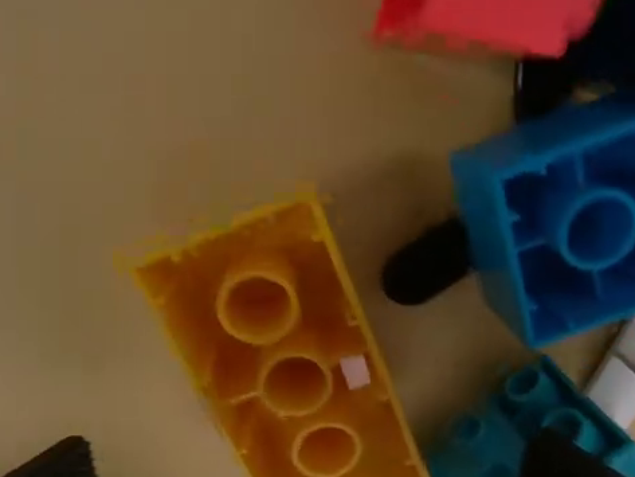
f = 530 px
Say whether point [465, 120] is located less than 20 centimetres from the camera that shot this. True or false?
true
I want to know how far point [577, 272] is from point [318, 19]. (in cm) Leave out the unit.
6.9
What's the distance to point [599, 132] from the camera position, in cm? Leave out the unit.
8.3
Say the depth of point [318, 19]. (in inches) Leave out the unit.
4.0
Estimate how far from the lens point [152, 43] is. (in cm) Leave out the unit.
10.0
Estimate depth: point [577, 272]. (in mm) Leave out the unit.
100
